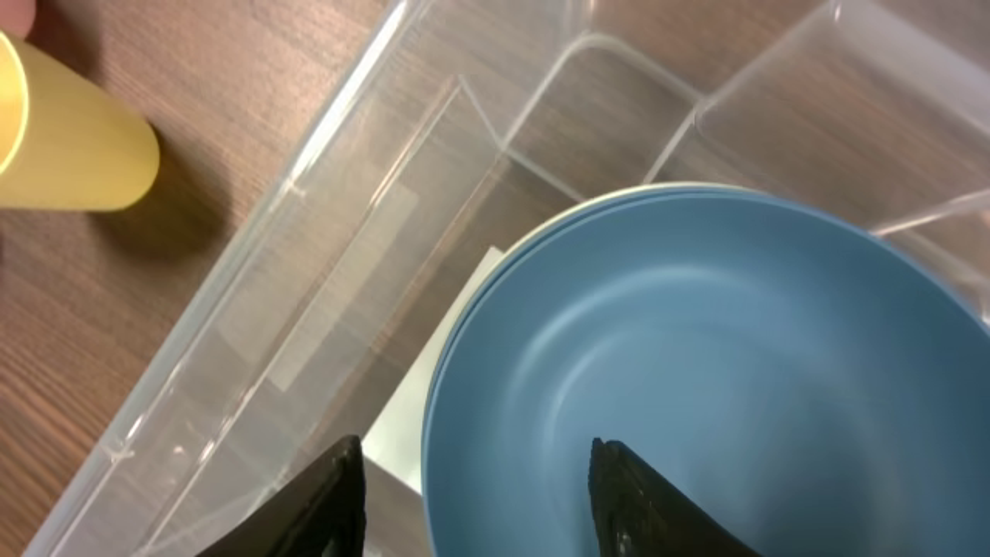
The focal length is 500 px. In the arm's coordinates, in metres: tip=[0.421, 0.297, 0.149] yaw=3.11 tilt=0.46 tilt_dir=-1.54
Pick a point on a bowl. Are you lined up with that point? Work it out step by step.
Bowl: at (712, 355)
Going straight down, the gripper lands at: (500, 373)
Error right in the image ≈ 0.093 m
Error up in the image ≈ 0.006 m
Image right, in the arm's axes = (cos(yaw), sin(yaw)) = (cos(3.11), sin(3.11)) = (-1.000, 0.032)
Image up, in the arm's axes = (-sin(yaw), cos(yaw)) = (-0.032, -1.000)
Move = error right * image right + error up * image up = 0.093 * (-1.000, 0.032) + 0.006 * (-0.032, -1.000) = (-0.093, -0.003) m
Target = tip + move = (0.421, 0.297) + (-0.093, -0.003) = (0.328, 0.294) m
Distance to move = sqrt((-0.093)^2 + (-0.003)^2) = 0.093 m
Lined up (within 0.02 m)? 0.093 >= 0.02, so no
